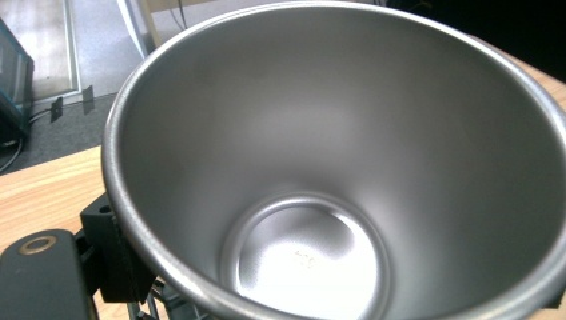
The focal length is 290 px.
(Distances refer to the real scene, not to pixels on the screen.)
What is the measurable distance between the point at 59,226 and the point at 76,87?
153.2 centimetres

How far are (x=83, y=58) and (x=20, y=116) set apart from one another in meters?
0.585

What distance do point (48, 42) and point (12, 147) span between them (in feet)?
3.035

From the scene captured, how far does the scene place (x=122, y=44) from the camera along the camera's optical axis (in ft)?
5.672

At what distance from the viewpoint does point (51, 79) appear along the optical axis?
151.2 cm

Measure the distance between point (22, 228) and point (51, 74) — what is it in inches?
66.92

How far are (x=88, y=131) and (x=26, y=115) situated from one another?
28.7 cm

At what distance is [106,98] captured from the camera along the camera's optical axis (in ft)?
4.649

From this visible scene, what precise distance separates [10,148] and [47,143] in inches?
5.19

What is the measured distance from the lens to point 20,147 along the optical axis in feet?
3.913

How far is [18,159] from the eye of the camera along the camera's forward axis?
1.162 meters

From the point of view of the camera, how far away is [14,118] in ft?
3.780

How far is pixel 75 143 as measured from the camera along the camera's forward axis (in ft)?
4.017

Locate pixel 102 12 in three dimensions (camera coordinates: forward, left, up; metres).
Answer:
(1.998, 1.259, 1.028)

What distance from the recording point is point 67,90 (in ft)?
4.774

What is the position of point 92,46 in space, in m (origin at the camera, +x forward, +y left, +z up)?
(1.723, 1.142, 0.687)

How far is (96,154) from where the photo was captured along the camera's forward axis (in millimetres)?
329

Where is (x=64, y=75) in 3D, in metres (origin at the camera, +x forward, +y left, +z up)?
(1.536, 1.168, 0.455)
